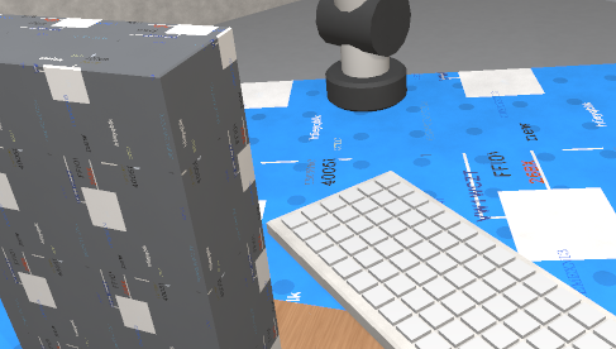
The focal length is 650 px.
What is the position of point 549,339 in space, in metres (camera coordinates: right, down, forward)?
(0.148, 0.101, 0.397)

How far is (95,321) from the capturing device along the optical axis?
0.378 metres

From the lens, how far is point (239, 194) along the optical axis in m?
0.342

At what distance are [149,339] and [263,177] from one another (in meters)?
0.280

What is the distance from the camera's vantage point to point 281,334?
446 mm

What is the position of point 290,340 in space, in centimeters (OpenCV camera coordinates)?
(-1.2, 11.2, 44.0)

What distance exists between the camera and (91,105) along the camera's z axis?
28.9cm

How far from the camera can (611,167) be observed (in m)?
0.588

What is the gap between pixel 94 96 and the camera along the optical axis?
286 mm

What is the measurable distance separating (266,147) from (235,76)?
0.358m

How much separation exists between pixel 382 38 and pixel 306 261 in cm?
30.1

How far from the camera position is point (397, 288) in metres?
0.449

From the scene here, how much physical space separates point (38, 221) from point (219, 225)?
0.101 meters

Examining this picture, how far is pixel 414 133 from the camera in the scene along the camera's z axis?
2.223ft
